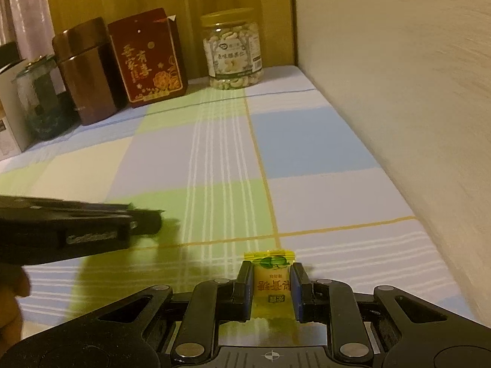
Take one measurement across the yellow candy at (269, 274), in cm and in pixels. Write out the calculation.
Actual size ≈ 3.6 cm
Edge pixels: (269, 319), (270, 250)
Size in pixels = √((270 − 269)² + (319 − 250)²) = 69 px
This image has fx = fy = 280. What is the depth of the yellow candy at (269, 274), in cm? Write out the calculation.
Distance from the camera = focal length × actual size / size in pixels = 280 × 3.6 / 69 = 14.6 cm
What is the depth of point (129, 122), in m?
0.412
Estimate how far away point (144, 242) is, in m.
0.218
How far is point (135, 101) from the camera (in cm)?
44.8
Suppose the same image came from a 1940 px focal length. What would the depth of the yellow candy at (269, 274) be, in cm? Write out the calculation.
Distance from the camera = focal length × actual size / size in pixels = 1940 × 3.6 / 69 = 101.2 cm
